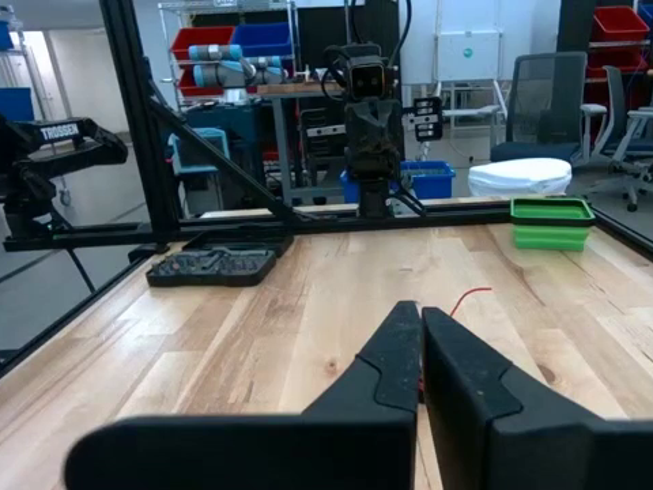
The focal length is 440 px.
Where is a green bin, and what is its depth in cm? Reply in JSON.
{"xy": [554, 219], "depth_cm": 61.6}
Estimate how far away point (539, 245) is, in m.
0.64
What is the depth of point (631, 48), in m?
4.07
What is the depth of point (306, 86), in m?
2.37
